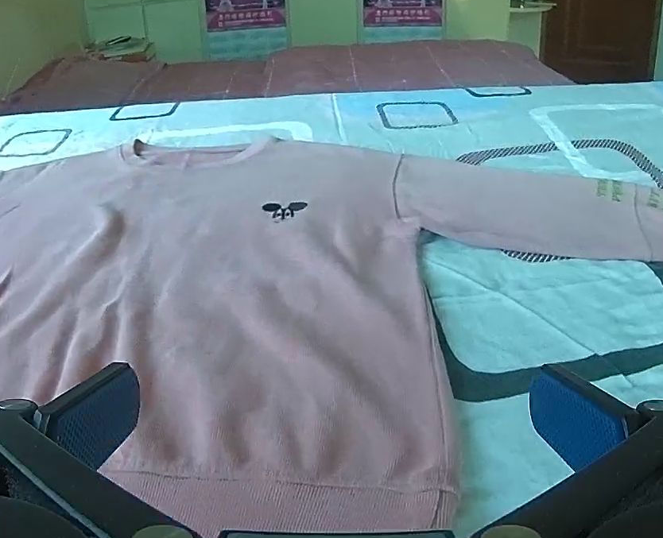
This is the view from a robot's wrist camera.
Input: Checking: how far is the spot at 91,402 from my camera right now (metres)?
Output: 0.108m
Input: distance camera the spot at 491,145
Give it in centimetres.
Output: 71.7cm
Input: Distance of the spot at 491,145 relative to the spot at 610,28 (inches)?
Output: 123.5in
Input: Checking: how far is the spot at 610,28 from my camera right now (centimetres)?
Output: 313.6cm
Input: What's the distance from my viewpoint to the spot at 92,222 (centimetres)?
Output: 58.4cm
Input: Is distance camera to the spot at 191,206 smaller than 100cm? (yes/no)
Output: yes
